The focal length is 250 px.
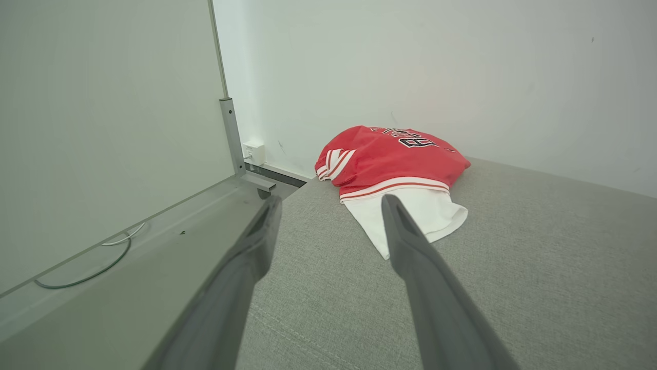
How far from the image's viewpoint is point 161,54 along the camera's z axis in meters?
0.687

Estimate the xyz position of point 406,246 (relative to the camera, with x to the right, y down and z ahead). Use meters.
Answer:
(0.026, 0.016, 0.083)

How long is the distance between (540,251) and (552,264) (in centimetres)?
1.9

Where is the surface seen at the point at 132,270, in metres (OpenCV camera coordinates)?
(-0.602, 0.226, 0.746)

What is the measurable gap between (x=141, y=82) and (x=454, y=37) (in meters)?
0.828

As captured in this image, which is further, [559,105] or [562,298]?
[559,105]

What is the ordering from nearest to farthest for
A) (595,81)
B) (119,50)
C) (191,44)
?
(595,81), (119,50), (191,44)

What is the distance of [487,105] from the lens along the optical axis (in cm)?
62.4

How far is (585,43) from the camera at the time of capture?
19.16 inches

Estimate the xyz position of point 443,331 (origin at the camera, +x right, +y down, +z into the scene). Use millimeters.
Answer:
(28, 33, 61)

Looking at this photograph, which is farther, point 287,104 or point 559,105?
point 287,104

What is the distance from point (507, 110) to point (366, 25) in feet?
1.433

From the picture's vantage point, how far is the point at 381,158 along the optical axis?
38.8 cm

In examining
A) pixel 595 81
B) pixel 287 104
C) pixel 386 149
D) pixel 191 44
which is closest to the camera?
pixel 386 149

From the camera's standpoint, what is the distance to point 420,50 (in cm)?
65.0

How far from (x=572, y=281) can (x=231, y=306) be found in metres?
0.331

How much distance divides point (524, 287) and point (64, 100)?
912 mm

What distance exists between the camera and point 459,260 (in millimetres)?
277

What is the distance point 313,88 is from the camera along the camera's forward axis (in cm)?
85.6

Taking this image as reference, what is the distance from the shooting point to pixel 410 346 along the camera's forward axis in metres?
0.217

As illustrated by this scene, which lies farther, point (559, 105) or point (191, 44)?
point (191, 44)

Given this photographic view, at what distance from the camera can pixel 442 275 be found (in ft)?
0.233

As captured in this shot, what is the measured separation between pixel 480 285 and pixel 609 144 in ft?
1.930
